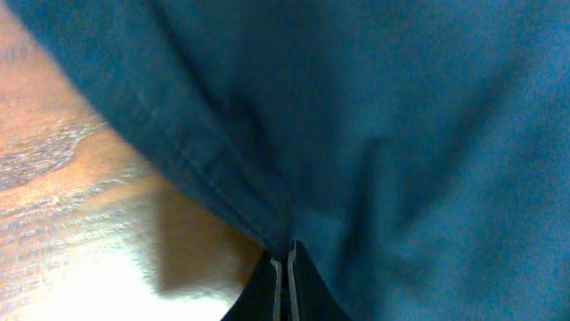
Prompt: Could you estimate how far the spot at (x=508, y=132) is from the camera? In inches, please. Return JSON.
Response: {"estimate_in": 4.6}

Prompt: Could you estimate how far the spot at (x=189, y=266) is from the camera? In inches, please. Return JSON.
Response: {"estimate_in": 4.3}

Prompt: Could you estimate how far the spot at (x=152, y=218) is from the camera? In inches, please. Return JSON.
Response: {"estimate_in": 4.2}

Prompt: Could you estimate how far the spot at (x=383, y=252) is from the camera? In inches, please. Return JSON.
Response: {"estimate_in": 4.5}

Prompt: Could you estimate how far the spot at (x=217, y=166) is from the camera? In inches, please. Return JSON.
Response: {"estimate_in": 4.3}

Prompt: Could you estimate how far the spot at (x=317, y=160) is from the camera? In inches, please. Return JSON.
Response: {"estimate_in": 4.4}

